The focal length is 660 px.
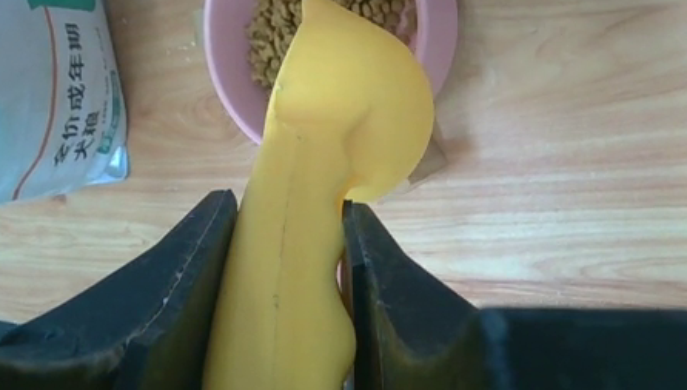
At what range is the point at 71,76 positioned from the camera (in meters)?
0.358

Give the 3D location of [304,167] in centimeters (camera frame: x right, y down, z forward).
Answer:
(-0.9, -0.6, 14.6)

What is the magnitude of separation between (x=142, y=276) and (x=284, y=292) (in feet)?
0.071

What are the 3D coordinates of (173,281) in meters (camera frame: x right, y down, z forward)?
(-0.024, 0.012, 0.094)

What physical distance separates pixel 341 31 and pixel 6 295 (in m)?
0.522

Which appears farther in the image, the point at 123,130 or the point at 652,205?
the point at 123,130

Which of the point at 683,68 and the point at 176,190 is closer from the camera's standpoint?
the point at 683,68

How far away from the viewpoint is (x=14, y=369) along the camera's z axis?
43 millimetres

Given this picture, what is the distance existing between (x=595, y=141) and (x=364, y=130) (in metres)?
0.158

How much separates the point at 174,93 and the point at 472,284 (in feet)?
0.738

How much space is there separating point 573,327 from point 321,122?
138 millimetres

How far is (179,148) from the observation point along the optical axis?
0.436 m

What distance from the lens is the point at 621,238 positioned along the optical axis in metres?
0.296

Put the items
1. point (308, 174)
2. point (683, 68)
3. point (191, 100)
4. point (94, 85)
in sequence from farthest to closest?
1. point (191, 100)
2. point (94, 85)
3. point (683, 68)
4. point (308, 174)

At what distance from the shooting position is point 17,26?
0.312 metres

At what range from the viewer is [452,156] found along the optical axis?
1.085ft

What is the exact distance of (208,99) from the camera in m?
0.412

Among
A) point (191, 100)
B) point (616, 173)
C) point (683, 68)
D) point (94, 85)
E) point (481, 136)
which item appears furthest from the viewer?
point (191, 100)

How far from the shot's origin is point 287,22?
1.070ft

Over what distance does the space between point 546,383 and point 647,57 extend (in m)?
0.276

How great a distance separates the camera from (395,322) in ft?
0.258

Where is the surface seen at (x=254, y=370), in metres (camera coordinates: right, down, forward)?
(-0.012, 0.024, 0.092)

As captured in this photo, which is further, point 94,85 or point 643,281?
point 94,85
